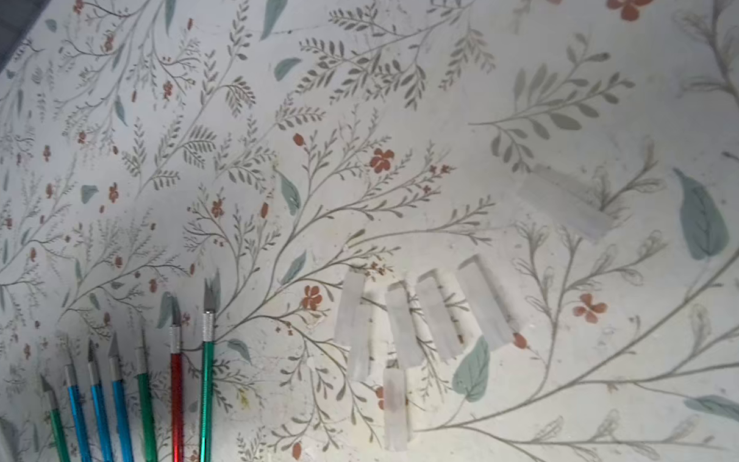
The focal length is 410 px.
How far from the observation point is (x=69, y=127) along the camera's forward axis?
0.422 meters

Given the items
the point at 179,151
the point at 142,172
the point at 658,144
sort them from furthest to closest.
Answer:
the point at 142,172
the point at 179,151
the point at 658,144

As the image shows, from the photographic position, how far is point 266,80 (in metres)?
0.291

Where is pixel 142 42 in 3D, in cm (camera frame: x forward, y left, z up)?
(36.7, 19.8, 15.0)

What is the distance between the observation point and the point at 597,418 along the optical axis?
0.581 ft

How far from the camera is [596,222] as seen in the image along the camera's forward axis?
0.186 meters

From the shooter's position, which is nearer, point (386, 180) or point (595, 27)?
point (595, 27)

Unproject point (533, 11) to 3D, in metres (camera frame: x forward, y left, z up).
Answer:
(0.208, -0.077, 0.095)

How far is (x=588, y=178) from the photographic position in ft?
0.622

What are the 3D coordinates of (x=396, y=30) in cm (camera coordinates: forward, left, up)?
(24.4, -1.4, 10.4)

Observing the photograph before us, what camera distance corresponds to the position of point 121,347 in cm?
35.4

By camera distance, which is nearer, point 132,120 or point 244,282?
point 244,282

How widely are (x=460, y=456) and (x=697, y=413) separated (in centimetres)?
10.2

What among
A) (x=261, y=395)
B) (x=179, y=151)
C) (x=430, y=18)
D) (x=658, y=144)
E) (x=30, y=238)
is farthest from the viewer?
(x=30, y=238)

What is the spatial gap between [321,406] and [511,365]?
11.8 cm

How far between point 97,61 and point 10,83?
199 mm

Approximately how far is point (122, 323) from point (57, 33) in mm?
308

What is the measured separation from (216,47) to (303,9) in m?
0.082

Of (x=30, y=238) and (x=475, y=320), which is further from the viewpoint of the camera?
(x=30, y=238)

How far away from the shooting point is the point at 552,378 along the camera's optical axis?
0.187 metres

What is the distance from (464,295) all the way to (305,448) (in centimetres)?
14.1

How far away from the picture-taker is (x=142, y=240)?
0.348 m

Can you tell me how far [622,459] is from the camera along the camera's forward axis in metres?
0.171
